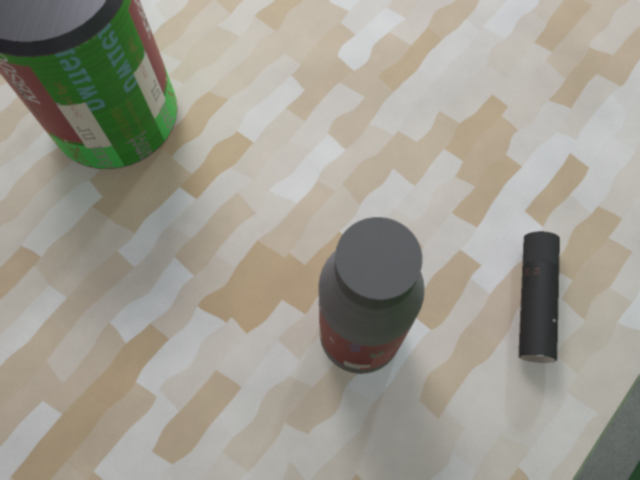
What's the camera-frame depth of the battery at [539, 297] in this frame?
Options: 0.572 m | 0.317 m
0.317 m
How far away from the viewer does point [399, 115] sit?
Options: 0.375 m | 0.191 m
0.375 m
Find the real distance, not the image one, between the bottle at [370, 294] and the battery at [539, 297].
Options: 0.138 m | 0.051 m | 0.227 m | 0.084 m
0.138 m
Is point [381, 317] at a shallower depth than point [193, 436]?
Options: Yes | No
Yes
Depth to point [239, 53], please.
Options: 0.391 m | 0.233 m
0.391 m
